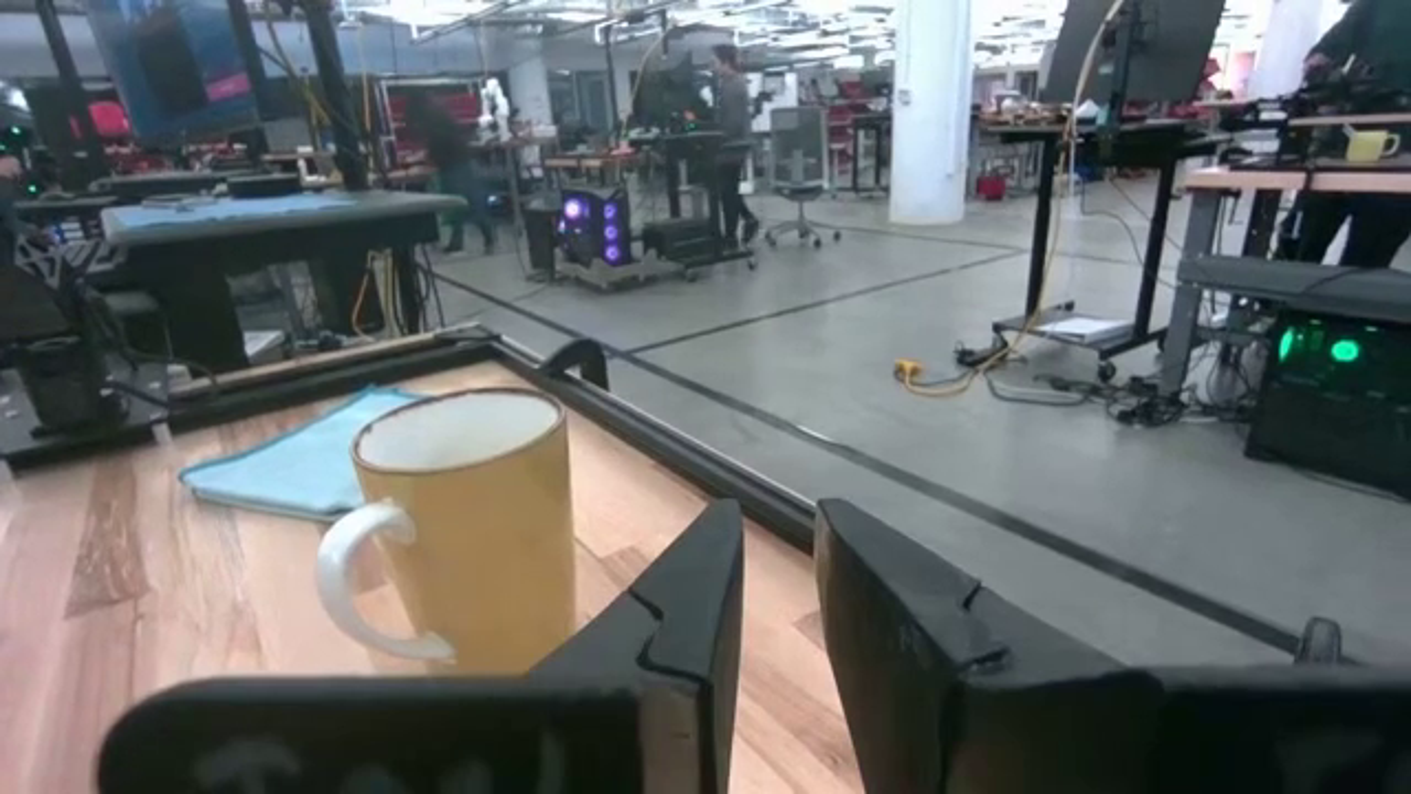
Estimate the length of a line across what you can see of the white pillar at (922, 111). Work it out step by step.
True span: about 51.9 cm
Edge pixels: (893, 111), (968, 113)
Apparent span = sqrt((968 - 893)^2 + (113 - 111)^2) = 75 px
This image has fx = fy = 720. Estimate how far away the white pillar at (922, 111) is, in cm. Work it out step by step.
Depth = focal length * true span / apparent span = 720 * 51.9 / 75 = 498.2 cm
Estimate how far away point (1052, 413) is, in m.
2.623
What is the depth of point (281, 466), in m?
0.553
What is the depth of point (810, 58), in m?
5.397
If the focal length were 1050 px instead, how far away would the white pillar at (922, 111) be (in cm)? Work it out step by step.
Depth = focal length * true span / apparent span = 1050 * 51.9 / 75 = 726.6 cm
